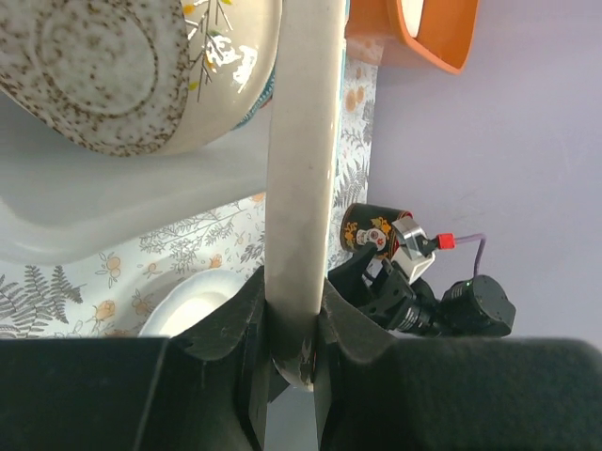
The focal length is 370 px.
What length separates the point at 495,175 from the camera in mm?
689

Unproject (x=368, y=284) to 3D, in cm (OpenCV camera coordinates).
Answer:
(10.5, 7.8, 52.1)

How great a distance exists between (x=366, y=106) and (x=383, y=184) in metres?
0.183

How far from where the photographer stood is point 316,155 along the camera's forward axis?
8.5 centimetres

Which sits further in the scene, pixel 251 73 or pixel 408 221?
pixel 408 221

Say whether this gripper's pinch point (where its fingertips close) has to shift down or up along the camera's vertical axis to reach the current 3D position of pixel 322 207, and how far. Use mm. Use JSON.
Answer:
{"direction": "up", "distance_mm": 23}

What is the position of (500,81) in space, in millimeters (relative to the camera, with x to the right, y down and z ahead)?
(366, -261, 644)

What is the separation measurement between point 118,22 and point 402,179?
26.24 inches

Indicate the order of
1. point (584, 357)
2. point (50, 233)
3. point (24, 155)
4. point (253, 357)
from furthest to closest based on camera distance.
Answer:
point (24, 155), point (50, 233), point (253, 357), point (584, 357)

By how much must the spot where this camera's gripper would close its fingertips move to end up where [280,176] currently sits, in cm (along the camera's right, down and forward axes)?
(-0.2, -3.1, -6.2)

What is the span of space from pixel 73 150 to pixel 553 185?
723 millimetres

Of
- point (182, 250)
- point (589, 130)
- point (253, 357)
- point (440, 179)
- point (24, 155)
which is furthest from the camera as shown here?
point (440, 179)

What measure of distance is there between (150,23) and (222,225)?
0.815 ft

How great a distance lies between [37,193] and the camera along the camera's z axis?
18.8 centimetres

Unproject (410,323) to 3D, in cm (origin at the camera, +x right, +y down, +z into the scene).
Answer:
(14.1, 11.5, 44.5)

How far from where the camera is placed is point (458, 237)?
756 mm

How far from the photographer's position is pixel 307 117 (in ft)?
0.277

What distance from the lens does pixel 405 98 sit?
74.2 centimetres

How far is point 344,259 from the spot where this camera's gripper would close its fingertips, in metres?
0.628

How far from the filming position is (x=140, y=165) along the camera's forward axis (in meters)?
0.251

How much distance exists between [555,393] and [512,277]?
803 mm

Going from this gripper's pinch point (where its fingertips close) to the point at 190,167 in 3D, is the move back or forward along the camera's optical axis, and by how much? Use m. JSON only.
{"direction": "forward", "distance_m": 0.109}

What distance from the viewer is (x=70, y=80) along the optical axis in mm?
206

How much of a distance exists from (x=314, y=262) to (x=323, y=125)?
33 millimetres

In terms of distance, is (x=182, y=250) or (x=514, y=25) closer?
(x=182, y=250)

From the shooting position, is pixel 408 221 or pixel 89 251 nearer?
pixel 89 251

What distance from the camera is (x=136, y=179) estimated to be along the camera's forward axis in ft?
0.749
